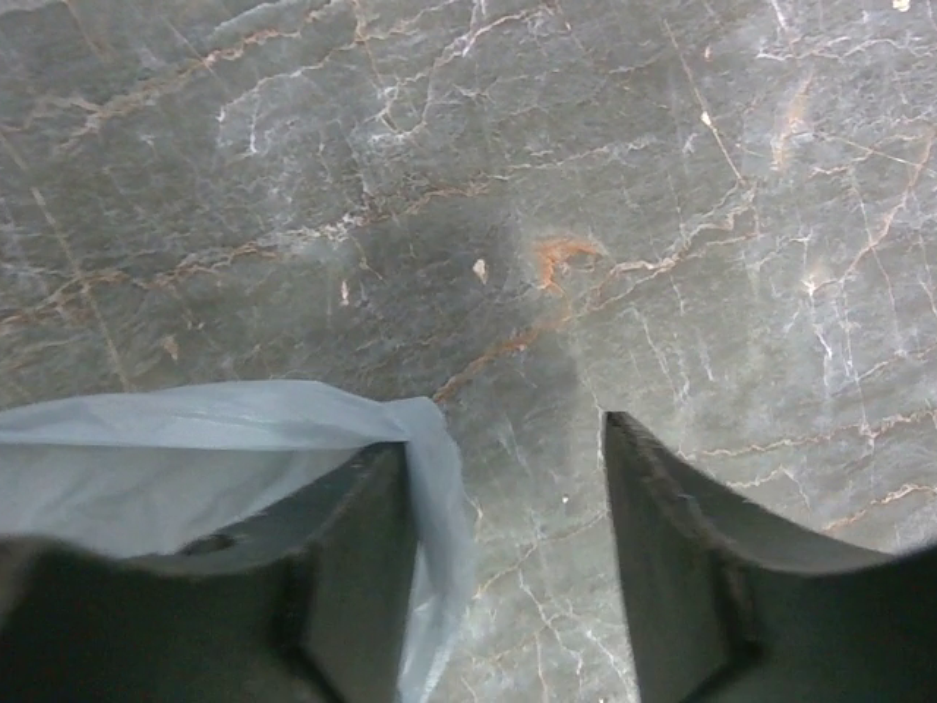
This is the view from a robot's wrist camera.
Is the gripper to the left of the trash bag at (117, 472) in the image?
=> nope
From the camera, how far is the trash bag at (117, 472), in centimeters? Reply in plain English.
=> Estimated at 13.9 cm.
